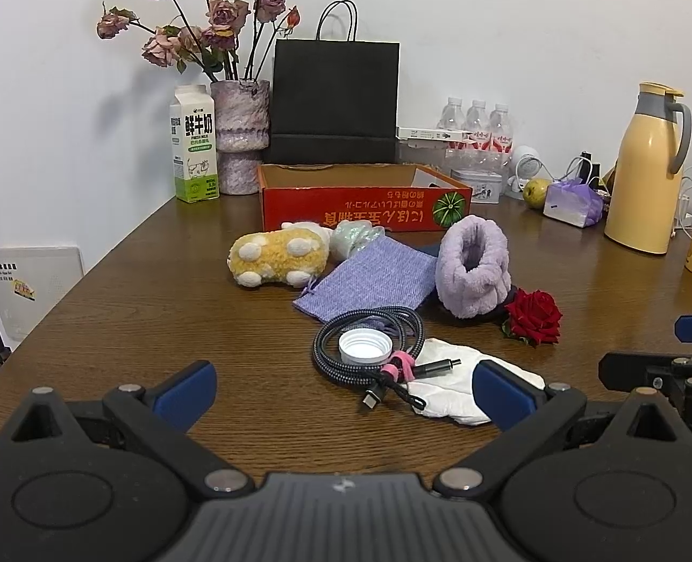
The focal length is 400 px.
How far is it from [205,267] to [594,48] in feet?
3.61

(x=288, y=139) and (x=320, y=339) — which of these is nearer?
(x=320, y=339)

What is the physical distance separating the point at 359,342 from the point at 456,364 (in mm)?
77

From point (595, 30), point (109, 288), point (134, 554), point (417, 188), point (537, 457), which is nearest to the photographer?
point (134, 554)

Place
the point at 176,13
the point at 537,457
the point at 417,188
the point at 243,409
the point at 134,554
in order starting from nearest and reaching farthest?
the point at 134,554, the point at 537,457, the point at 243,409, the point at 417,188, the point at 176,13

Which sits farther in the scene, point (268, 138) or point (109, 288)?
point (268, 138)

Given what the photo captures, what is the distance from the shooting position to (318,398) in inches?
10.66

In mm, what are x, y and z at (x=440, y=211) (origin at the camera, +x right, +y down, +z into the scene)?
(146, -108, 607)

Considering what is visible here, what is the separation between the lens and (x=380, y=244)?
0.44 metres

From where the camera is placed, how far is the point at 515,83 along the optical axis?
84.3 centimetres

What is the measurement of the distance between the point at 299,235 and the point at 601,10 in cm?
108.7

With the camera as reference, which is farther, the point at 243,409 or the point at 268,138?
the point at 268,138

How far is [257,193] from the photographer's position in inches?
31.52

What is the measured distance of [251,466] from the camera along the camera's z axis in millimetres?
213

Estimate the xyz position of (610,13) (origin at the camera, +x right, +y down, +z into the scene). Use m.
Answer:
(0.747, -0.742, 0.753)

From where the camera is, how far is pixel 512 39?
2.606 feet

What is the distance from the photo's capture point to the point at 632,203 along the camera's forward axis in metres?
0.58

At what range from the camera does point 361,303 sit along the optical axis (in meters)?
0.38

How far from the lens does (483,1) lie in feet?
2.46

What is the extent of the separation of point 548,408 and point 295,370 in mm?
235

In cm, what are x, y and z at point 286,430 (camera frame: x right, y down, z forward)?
(-3.7, 9.5, 24.2)

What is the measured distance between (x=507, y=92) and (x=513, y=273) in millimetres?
615

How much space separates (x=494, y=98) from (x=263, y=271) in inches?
30.28
